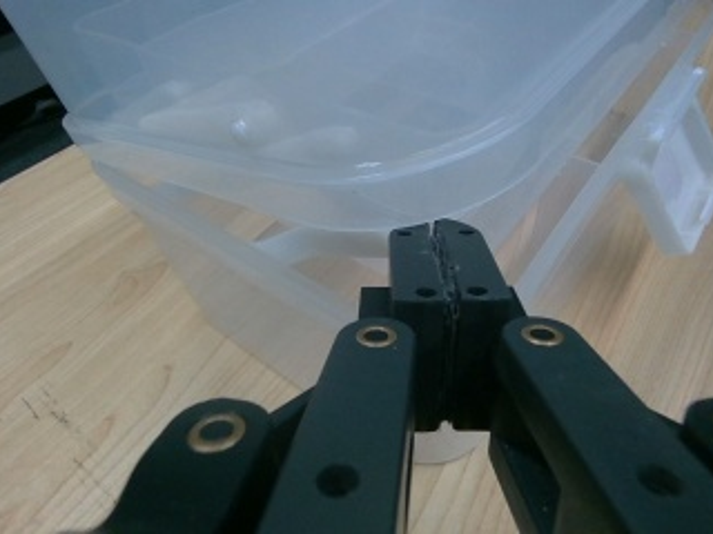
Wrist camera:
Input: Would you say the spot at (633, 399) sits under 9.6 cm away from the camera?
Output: Yes.
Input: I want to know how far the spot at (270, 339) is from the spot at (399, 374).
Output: ~0.166 m.
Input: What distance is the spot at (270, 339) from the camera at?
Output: ~0.226 m.
